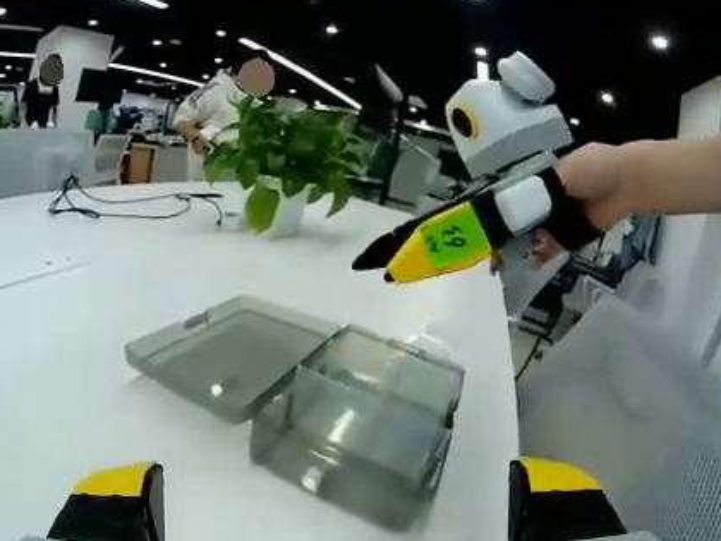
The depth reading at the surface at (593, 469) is 23.1 centimetres.
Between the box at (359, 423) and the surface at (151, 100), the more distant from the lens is the surface at (151, 100).
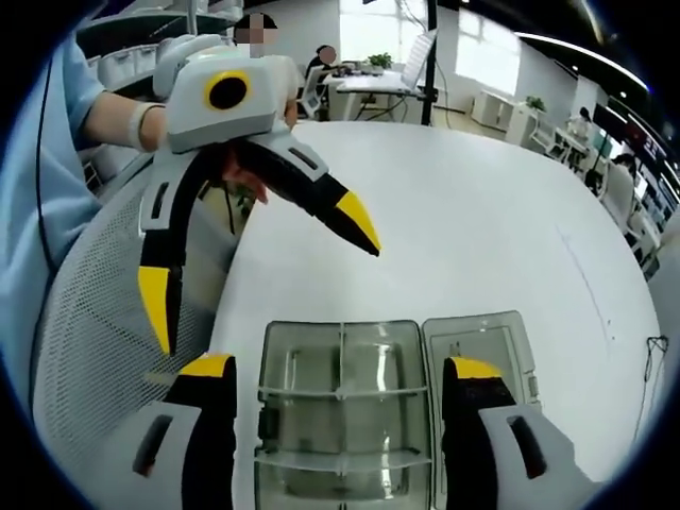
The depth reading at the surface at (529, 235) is 27.7 centimetres.
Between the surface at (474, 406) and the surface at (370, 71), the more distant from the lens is the surface at (370, 71).
